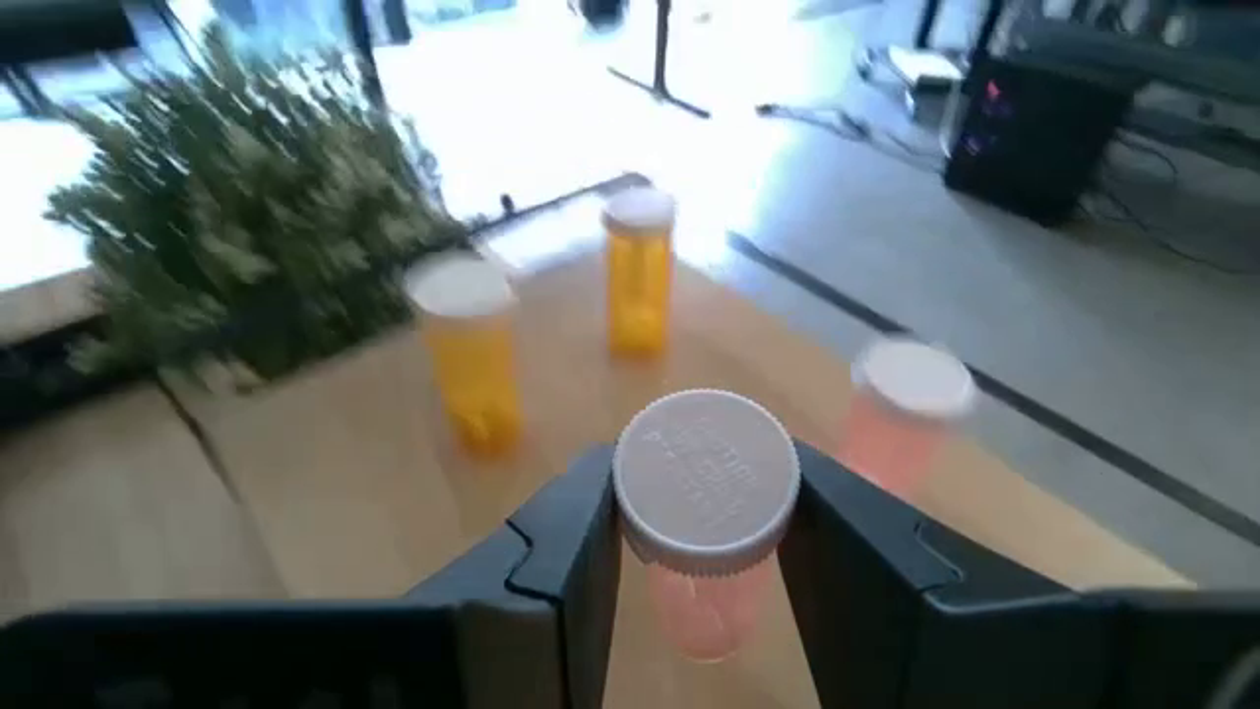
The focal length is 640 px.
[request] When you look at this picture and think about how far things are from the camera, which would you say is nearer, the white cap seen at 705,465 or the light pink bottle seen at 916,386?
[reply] The white cap.
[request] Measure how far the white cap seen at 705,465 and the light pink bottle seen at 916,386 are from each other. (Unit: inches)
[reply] 3 inches.
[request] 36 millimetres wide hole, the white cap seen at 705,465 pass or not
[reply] Yes.
